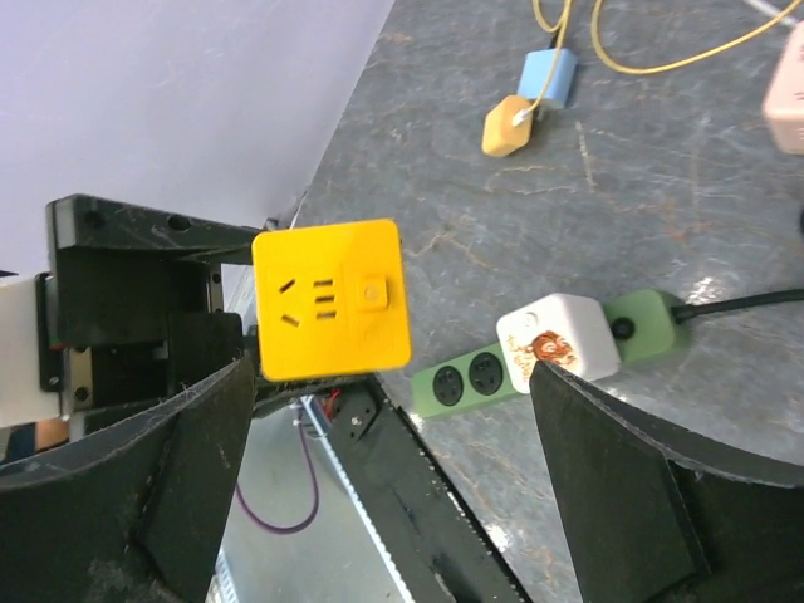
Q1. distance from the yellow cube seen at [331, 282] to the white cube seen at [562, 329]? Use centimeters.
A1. approximately 18.1 cm

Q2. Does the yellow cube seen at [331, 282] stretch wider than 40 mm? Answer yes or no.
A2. yes

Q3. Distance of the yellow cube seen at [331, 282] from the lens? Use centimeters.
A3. approximately 19.2 cm

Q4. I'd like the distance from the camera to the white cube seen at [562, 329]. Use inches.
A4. approximately 12.4 in

